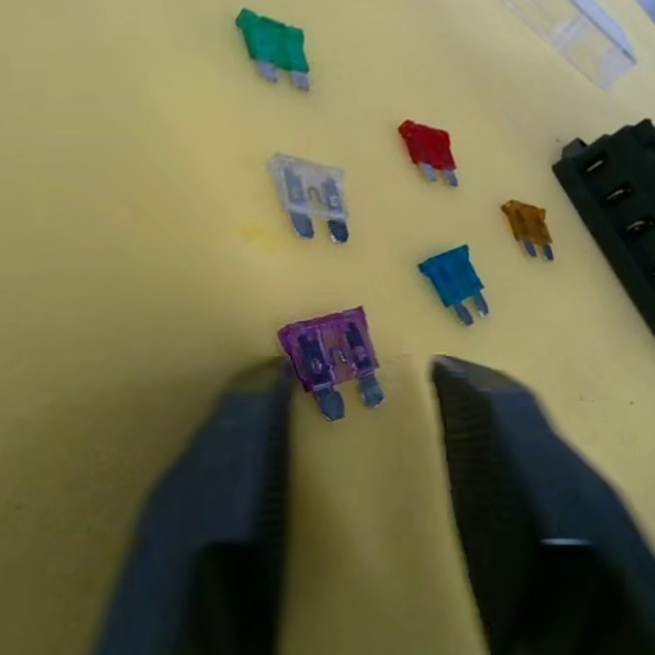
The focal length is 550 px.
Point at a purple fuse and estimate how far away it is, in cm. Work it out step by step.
Position in the image: (330, 349)
Edges: (319, 317), (343, 407)
Span in the image = √((343 - 319)² + (407 - 317)²) = 93 px
Actual span ≈ 1.8 cm
Distance from the camera = focal length × actual span / span in the image = 550 × 1.8 / 93 = 10.6 cm
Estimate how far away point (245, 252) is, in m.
0.11
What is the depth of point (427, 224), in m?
0.15
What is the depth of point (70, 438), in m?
0.08
